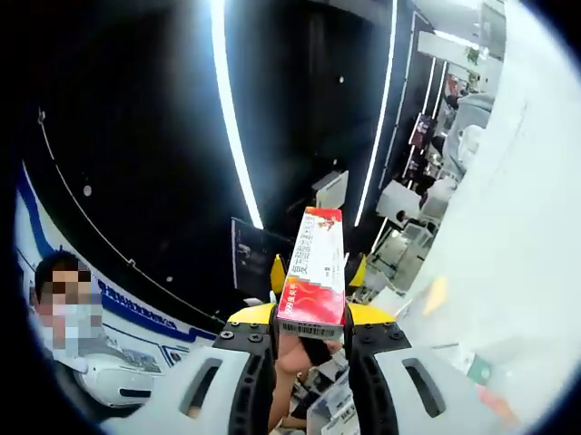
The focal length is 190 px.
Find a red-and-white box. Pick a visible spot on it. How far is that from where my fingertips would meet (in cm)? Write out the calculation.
Where the fingertips would meet: at (327, 299), depth ≈ 12.8 cm
Red-and-white box: at (311, 307), depth ≈ 10.6 cm
Ahead = object depth - fingertip depth = 10.6 - 12.8 = -2.2 cm
Right of the fingertips ≈ -1.1 cm
Down from the fingertips ≈ -0.4 cm
Distance = sqrt(ahead^2 + right^2 + down^2) = sqrt((-2.2)^2 + (-1.1)^2 + (-0.4)^2) = 2.5 cm
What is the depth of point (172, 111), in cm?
115.1
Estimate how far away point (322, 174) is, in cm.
329.4
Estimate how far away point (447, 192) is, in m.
1.853
